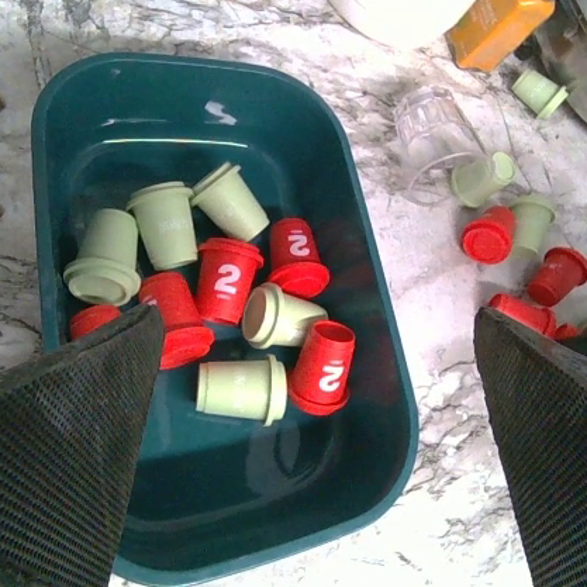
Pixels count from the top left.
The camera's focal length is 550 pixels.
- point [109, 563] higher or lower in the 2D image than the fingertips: lower
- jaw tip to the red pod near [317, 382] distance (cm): 14.6
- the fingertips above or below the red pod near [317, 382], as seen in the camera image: above
